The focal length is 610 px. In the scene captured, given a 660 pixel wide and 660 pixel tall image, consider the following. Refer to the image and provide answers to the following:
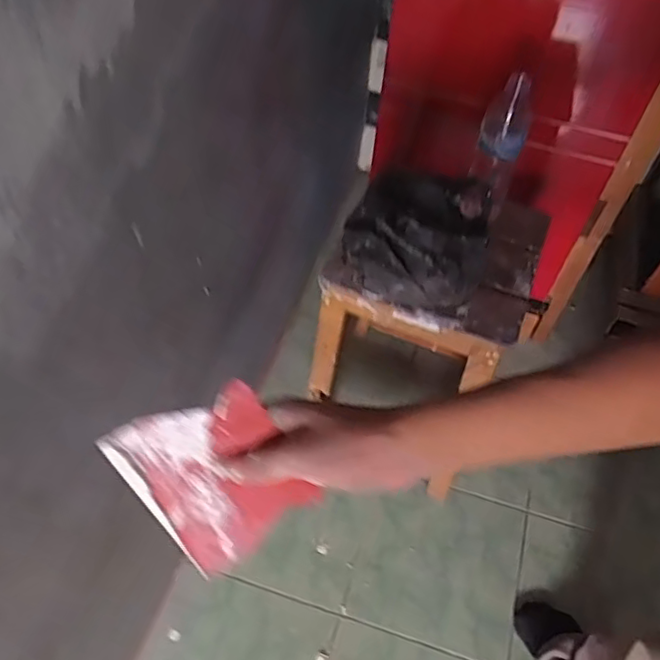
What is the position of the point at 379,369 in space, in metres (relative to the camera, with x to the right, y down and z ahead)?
(0.116, 0.093, 1.434)

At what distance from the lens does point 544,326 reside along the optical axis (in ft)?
4.539

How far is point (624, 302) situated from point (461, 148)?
0.533 m

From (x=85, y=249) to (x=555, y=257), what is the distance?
0.960 m

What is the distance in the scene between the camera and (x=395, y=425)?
15.32 inches

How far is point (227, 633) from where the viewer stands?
1049mm

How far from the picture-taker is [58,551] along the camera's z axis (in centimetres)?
65.5

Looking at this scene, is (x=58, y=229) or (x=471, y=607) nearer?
(x=58, y=229)

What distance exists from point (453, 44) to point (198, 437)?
1.083m

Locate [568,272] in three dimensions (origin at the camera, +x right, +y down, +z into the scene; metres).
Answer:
(0.491, -0.118, 1.258)

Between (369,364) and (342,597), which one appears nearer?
(342,597)

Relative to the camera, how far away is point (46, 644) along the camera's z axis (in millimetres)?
726

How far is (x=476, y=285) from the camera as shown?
0.858 m

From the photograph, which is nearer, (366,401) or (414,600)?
(414,600)

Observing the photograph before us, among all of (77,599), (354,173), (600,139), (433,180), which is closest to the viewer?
(77,599)

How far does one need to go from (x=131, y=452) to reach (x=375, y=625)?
0.815 m

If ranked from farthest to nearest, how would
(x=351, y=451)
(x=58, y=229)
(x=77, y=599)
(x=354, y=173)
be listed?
1. (x=354, y=173)
2. (x=77, y=599)
3. (x=58, y=229)
4. (x=351, y=451)

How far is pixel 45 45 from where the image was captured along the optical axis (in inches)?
17.20

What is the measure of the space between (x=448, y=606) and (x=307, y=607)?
25.3 centimetres

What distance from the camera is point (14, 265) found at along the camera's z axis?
1.542 feet

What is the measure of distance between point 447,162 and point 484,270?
0.350m

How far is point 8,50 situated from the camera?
0.404 m

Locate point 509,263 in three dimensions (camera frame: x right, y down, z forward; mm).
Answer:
(264, -98, 900)
